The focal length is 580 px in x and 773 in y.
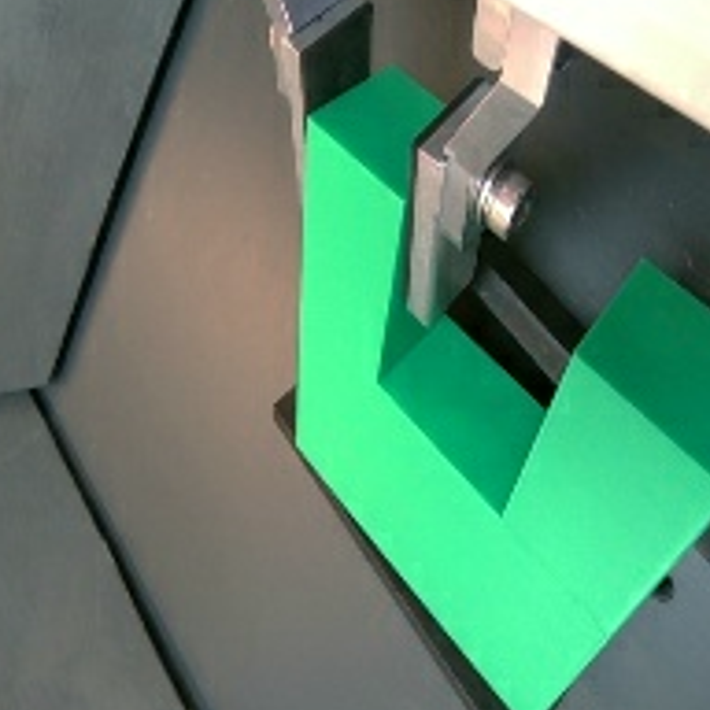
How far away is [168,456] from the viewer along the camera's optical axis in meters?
0.30

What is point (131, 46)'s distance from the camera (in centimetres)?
27.6

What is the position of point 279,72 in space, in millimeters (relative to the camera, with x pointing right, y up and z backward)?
(-17, 49, -132)

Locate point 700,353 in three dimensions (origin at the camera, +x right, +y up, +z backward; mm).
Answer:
(64, 0, -106)

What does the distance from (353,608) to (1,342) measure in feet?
0.77

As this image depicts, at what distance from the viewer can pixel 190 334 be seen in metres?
0.29

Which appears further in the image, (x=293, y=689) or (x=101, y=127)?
(x=101, y=127)

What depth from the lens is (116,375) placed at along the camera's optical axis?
320 mm

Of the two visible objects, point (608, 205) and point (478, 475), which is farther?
point (608, 205)

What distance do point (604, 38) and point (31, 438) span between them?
1.185 ft

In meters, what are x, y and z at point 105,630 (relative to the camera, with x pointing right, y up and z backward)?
(-0.134, -0.111, -0.306)

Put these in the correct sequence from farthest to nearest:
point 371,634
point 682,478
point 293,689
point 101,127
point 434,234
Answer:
point 101,127
point 293,689
point 371,634
point 434,234
point 682,478

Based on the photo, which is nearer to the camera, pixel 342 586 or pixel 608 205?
pixel 608 205

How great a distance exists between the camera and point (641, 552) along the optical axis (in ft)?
0.35

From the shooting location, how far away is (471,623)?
0.537 ft

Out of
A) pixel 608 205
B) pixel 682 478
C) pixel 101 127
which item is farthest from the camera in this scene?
pixel 101 127

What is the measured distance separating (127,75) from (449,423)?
0.22 metres

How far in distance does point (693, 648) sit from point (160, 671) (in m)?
0.25

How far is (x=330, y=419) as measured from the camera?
0.581 feet

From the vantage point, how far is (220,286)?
27.7 cm

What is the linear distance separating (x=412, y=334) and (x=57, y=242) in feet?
0.78

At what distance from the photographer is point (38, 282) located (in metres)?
0.32

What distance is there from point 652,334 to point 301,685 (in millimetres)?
210
